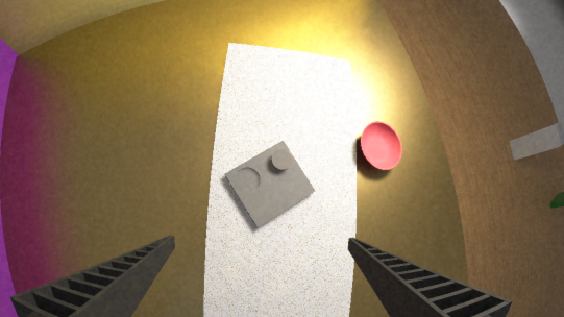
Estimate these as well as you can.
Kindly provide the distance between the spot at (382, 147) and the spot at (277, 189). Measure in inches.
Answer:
9.2 inches
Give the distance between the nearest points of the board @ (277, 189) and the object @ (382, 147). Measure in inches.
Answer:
4.5 inches
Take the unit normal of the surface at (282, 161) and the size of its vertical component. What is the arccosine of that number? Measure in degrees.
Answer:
0 degrees
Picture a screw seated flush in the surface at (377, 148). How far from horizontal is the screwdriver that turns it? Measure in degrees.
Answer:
90 degrees
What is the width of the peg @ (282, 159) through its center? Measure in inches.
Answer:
1.4 inches
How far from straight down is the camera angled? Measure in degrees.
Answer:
17 degrees
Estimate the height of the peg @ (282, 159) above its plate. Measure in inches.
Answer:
0.5 inches
